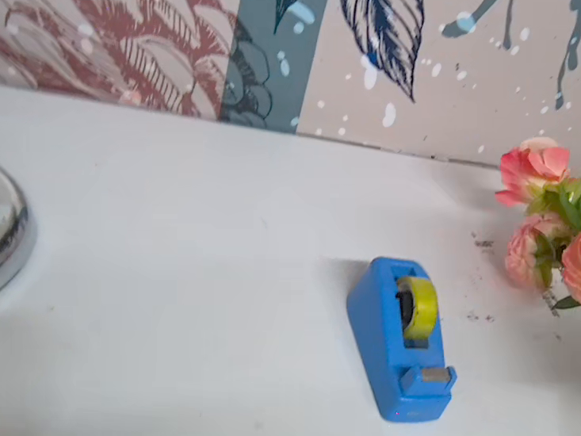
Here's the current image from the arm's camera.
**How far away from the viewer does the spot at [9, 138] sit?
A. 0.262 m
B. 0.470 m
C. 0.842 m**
B.

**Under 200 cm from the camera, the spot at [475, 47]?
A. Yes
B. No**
A.

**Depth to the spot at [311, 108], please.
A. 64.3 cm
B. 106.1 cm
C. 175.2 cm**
A.

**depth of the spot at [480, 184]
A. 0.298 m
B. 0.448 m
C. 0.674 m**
C.

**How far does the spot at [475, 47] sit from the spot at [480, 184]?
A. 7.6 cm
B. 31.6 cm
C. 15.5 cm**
C.

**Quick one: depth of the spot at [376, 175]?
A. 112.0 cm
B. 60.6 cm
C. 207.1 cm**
B.

